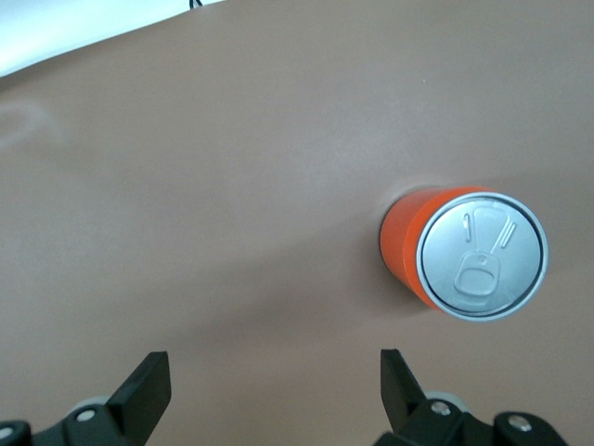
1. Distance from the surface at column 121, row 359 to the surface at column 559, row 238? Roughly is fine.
34 inches
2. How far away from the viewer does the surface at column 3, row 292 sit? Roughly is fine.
28 inches
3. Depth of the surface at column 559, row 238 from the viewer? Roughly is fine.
25 inches
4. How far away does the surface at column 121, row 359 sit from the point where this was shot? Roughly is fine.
28 inches
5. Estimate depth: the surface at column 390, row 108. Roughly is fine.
25 inches
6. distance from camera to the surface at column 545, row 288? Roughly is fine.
26 inches
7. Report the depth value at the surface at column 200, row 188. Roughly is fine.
26 inches
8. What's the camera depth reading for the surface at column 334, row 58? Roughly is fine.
25 inches
